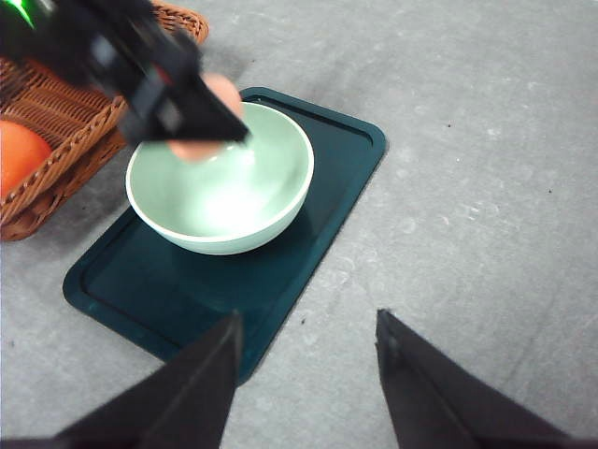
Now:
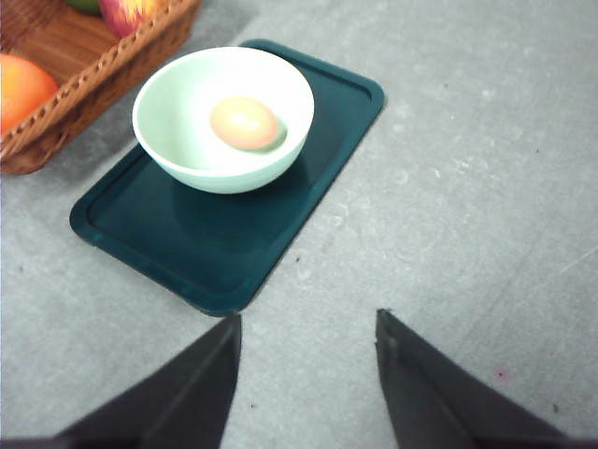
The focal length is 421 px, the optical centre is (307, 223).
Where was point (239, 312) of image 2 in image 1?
[242, 385]
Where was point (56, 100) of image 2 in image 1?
[47, 166]
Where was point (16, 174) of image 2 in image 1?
[9, 241]
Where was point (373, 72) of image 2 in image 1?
[373, 116]
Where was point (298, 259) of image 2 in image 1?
[303, 321]
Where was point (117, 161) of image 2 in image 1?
[112, 222]
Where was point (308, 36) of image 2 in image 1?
[306, 82]
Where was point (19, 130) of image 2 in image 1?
[8, 200]
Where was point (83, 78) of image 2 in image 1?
[75, 141]
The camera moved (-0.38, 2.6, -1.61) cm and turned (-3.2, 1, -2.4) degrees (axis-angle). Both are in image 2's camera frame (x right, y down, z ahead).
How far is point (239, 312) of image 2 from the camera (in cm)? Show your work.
Match in image 1: (242, 385)
Lens distortion: small
With the camera's turn undone = (242, 385) rotated by (3.2, -1, 2.4) degrees = (230, 356)
Disparity in y = 356 - 312 = 44 px
Pixels from centre = 356 - 223 = 133 px
Depth = (focal length · move down - pixels from centre · move ahead) / disparity = (421 · 2.6 - 133 · (-1.61)) / 44 = (1094.6 - (-214.13)) / 44 = 1308.73 / 44 = 29.7 cm
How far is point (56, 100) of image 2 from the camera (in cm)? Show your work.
Match in image 1: (47, 166)
Lens distortion: small
With the camera's turn undone = (47, 166) rotated by (3.2, -1, 2.4) degrees = (37, 130)
Disparity in y = 130 - 100 = 30 px
Pixels from centre = 130 - 223 = -93 px
Depth = (focal length · move down - pixels from centre · move ahead) / disparity = (421 · 2.6 - (-93) · (-1.61)) / 30 = (1094.6 - 149.73) / 30 = 944.87 / 30 = 31.5 cm
